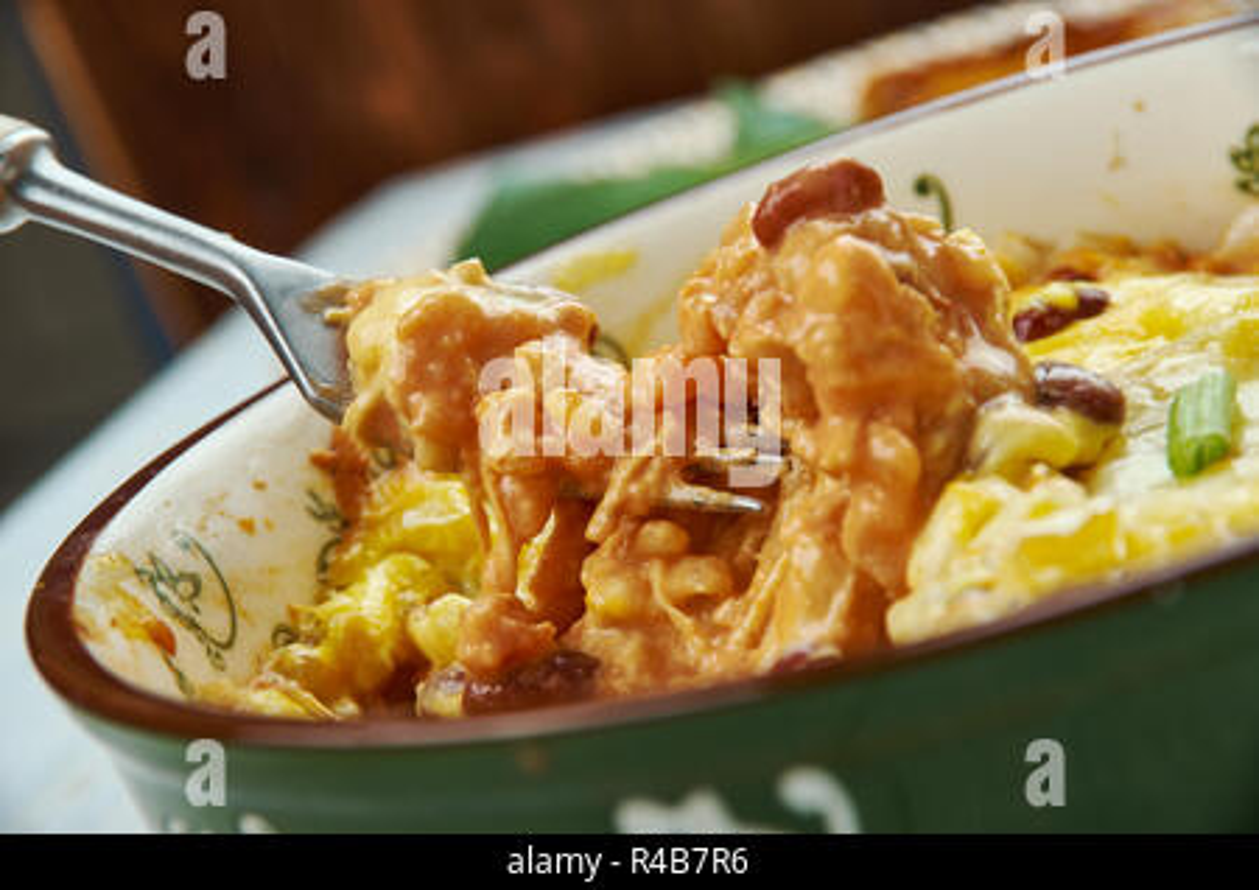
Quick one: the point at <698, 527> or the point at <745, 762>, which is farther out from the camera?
Probably the point at <698, 527>.
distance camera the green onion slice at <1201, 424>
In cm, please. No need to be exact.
24 cm.
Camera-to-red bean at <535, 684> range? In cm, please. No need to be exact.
26 cm from the camera.
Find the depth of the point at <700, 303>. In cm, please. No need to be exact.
I'd say 26 cm.
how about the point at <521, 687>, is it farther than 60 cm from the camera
No
